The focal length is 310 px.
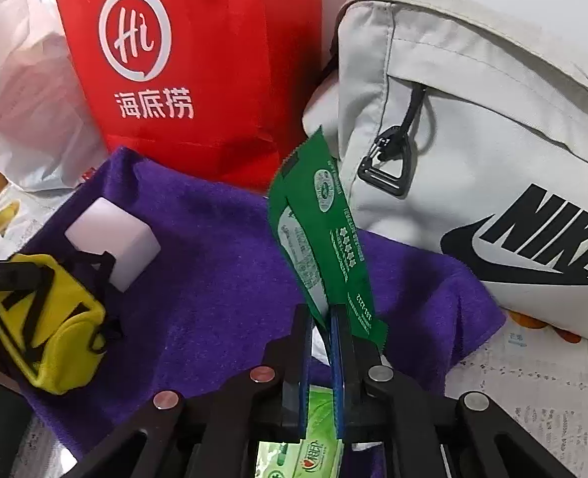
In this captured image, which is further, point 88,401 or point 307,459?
point 88,401

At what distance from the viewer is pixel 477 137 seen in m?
0.132

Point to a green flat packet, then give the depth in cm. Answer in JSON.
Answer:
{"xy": [319, 234], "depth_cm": 9.8}

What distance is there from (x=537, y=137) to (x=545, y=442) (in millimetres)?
189

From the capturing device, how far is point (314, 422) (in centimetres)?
12.6

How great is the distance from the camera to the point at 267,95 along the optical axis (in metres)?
0.196

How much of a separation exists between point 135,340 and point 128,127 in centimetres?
19.6

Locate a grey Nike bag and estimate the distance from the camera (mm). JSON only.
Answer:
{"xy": [515, 173], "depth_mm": 127}

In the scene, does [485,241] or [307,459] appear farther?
[485,241]

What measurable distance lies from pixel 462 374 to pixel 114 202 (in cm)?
31.8

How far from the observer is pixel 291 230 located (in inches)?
3.47

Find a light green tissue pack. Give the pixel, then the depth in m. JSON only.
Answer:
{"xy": [299, 470], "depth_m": 0.111}

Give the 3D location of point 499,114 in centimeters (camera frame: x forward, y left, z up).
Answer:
(12.3, -10.3, 6.3)

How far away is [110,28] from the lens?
0.174 m

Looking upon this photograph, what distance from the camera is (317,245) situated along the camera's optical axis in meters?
0.098

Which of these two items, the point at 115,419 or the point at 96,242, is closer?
the point at 115,419

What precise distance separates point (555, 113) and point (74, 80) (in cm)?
44.9

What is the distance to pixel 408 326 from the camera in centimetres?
16.6

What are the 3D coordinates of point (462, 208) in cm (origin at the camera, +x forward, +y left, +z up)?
(14.9, -9.0, 1.6)

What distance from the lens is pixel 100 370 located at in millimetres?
169
